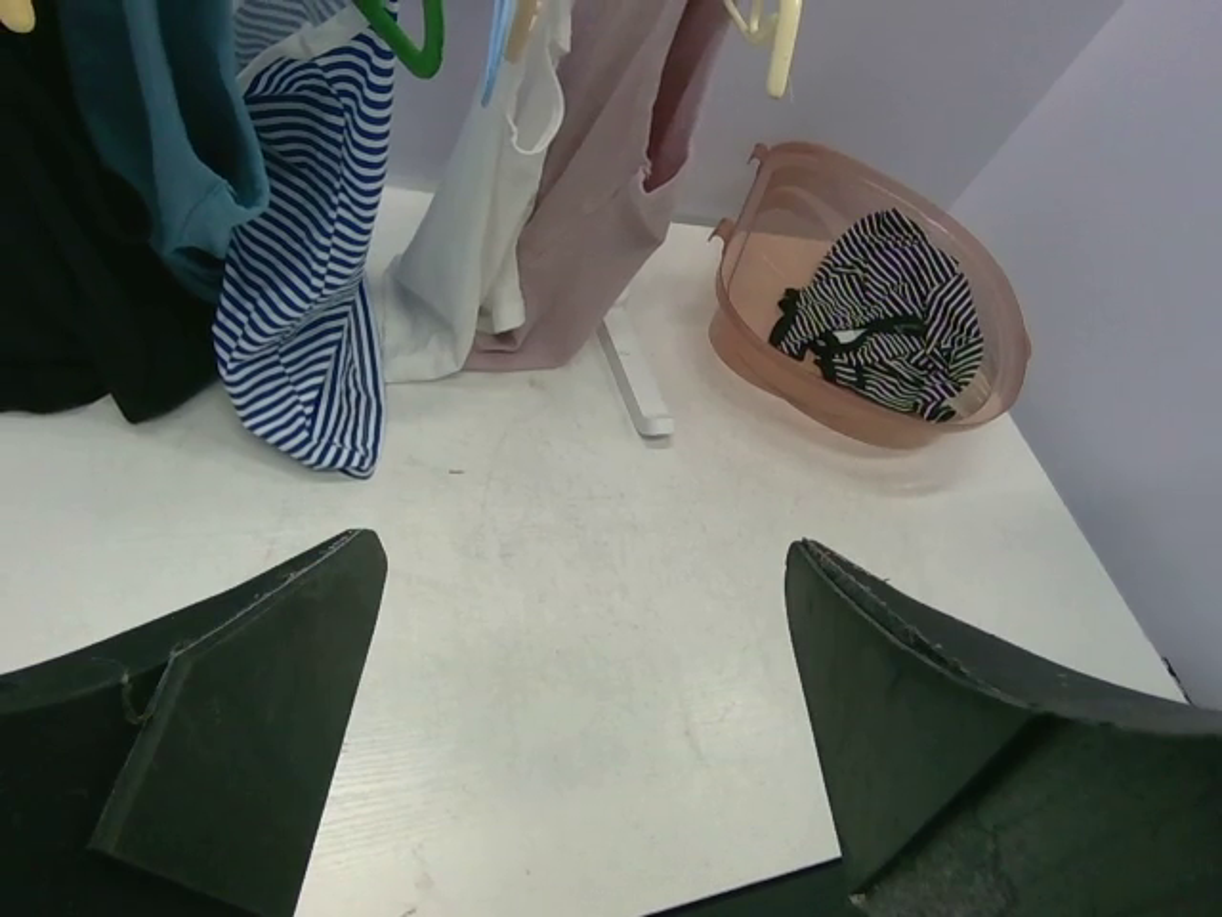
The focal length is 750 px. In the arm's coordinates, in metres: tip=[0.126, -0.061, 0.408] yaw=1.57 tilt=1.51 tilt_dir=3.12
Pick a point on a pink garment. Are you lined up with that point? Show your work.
Pink garment: at (638, 65)
Spot straight below the gripper: (382, 852)
Error right in the picture ≈ 0.051 m
Error up in the picture ≈ 0.409 m
Picture right, in the arm's axes = (cos(yaw), sin(yaw)) = (cos(1.57), sin(1.57)) = (0.001, 1.000)
Picture up, in the arm's axes = (-sin(yaw), cos(yaw)) = (-1.000, 0.001)
Move = error right × picture right + error up × picture up = 0.051 × (0.001, 1.000) + 0.409 × (-1.000, 0.001) = (-0.409, 0.051) m
Goal = tip + move = (0.126, -0.061) + (-0.409, 0.051) = (-0.283, -0.010) m
Length of the move = √((-0.409)² + 0.051²) = 0.412 m
Lined up (within 0.02 m)? 0.412 ≥ 0.02, so no
